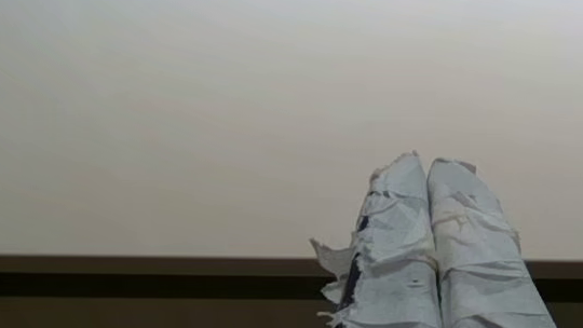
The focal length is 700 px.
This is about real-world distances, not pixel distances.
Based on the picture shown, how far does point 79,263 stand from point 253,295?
0.178 feet

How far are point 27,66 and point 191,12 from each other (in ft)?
0.222

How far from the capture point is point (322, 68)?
0.275 metres

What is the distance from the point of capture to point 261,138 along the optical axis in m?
0.252

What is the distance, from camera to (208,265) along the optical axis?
8.58 inches

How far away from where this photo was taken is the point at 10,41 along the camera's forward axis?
0.299 m

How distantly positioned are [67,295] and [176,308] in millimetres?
34

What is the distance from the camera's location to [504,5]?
295mm

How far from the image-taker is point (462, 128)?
246mm

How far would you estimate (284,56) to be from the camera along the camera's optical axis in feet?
0.922

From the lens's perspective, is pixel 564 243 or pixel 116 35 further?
pixel 116 35

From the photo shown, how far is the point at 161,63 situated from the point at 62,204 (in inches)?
2.90

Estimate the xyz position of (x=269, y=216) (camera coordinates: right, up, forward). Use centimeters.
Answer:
(-0.7, -1.7, 22.6)

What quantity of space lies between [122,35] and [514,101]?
0.517 feet

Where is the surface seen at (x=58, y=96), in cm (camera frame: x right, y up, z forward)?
(-8.5, 2.4, 27.5)

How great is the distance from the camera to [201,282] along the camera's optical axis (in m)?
0.221

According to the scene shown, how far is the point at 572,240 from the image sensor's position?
0.209 m

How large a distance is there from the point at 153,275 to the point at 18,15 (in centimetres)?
14.6

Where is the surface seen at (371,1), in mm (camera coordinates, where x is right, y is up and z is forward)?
(35, 68, 303)

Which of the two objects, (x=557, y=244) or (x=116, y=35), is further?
(x=116, y=35)
